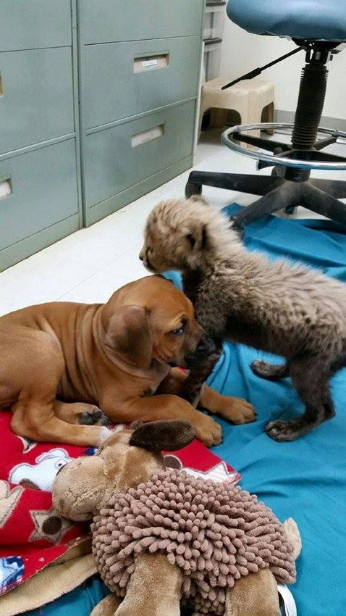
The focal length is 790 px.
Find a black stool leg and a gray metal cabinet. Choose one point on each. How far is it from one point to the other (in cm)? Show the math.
Black stool leg: at (231, 182), depth ~ 224.7 cm
Gray metal cabinet: at (137, 77), depth ~ 220.5 cm
Difference in the image plane ~ 39.2 cm
Depth difference = 224.7 - 220.5 = 4.2 cm
Distance = sqrt(difference in the image plane**2 + depth difference**2) = sqrt(39.2**2 + 4.2**2) = 39.4 cm
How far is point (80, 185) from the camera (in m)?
2.12
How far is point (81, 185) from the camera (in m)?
2.13
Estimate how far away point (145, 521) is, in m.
1.23
